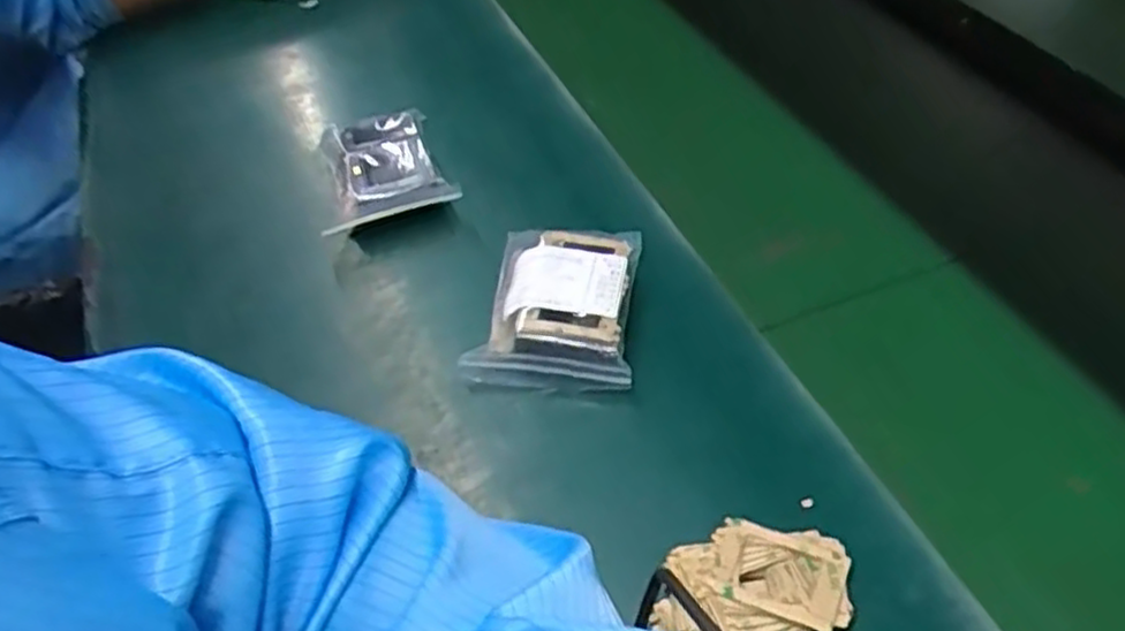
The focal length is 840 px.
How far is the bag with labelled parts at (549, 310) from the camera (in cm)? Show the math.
Edges: (457, 367), (630, 367)
Physical span ~ 9.8 cm
Span in pixels = 630 - 457 = 173 px
Depth = focal length * physical span / span in pixels = 840 * 9.8 / 173 = 47.6 cm
